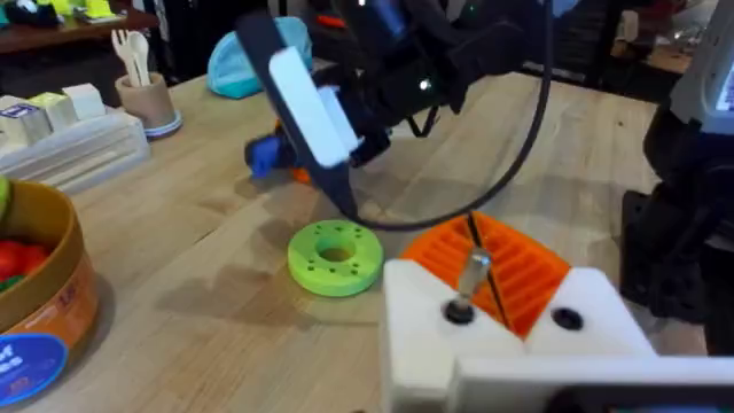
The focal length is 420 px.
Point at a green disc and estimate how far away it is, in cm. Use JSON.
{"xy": [335, 248], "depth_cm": 40.8}
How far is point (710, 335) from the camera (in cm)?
36.3
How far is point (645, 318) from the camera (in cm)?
37.6
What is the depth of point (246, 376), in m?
0.30
